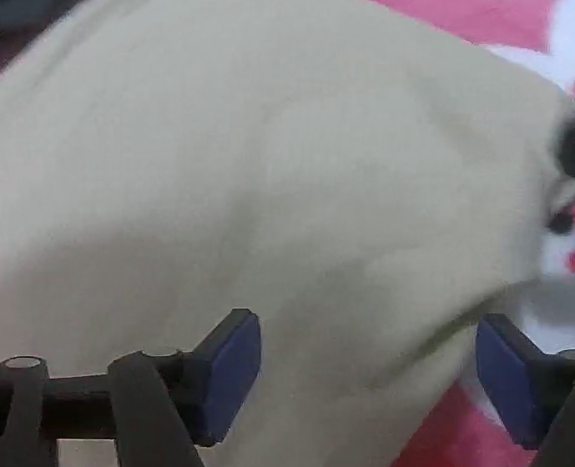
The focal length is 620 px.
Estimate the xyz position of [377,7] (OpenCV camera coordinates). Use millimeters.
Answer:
(40, -104, 273)

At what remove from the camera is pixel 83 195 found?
0.776 ft

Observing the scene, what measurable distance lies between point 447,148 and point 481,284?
2.12 inches

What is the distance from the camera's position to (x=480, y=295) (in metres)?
0.197

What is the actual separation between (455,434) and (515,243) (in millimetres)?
70

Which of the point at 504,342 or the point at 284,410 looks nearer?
the point at 504,342

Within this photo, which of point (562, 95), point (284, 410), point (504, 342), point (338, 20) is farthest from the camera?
point (338, 20)

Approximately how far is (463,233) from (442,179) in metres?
0.022

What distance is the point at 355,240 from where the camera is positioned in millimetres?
213

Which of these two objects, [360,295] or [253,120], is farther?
[253,120]

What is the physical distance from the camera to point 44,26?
0.341m

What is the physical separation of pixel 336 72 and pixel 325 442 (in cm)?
14.6

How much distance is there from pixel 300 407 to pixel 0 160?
164mm

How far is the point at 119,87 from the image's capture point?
0.262 m

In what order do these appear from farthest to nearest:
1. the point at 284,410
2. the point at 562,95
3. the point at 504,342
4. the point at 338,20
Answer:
the point at 338,20 → the point at 562,95 → the point at 284,410 → the point at 504,342

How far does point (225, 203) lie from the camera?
0.745ft

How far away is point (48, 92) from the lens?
26.7 centimetres

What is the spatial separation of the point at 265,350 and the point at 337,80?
4.51 inches

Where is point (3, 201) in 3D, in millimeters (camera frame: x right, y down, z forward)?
(-118, -11, 241)

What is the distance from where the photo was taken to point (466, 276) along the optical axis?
0.200 metres

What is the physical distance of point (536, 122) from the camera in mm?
222

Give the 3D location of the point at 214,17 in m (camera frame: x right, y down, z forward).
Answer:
(-0.036, -0.101, 0.281)

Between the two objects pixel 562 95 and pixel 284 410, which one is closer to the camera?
pixel 284 410
